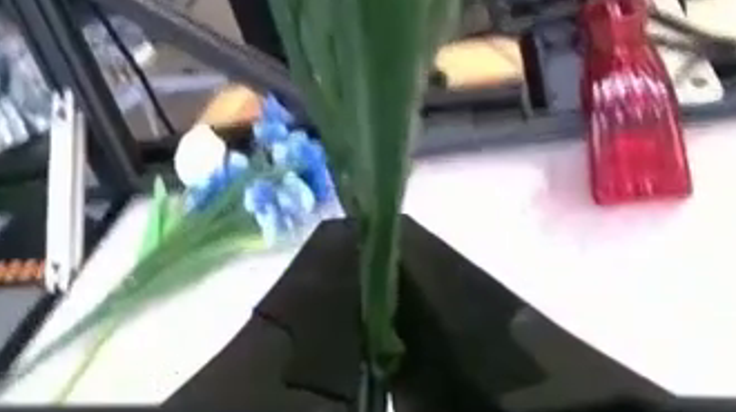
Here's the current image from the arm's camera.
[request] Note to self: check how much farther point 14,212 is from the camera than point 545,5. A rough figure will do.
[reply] By about 211 mm.
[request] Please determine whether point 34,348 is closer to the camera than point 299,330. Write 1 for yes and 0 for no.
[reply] 0
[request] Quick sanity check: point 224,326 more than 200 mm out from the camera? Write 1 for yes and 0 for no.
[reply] 1
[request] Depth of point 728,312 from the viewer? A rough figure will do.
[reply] 357 mm or so.
